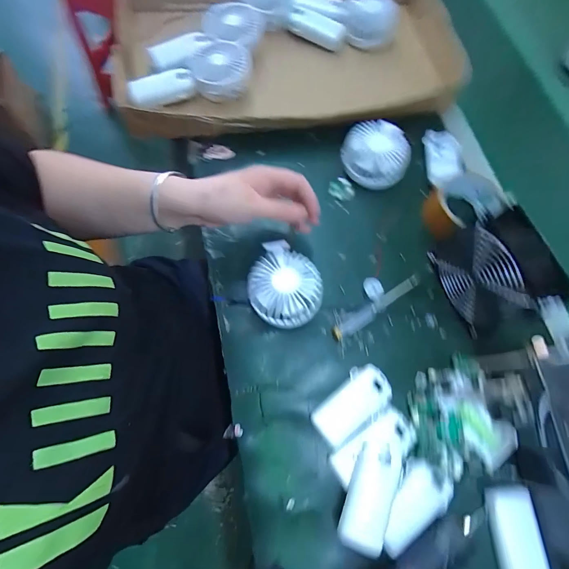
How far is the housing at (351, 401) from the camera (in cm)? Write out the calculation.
Edge pixels: (318, 432), (385, 375)
Actual size ≈ 9.9 cm
Size in the image = √((385 − 318)² + (432 − 375)²) = 88 px
Focal length ≈ 320 px
Depth = focal length × actual size / size in the image = 320 × 9.9 / 88 = 36.0 cm
